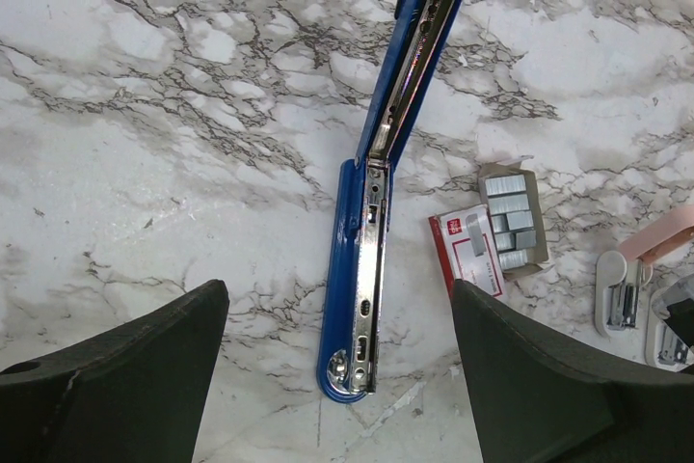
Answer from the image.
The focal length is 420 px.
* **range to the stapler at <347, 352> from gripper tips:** 0.107 metres
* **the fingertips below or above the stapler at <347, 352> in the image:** above
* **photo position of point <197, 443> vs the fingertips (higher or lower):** lower
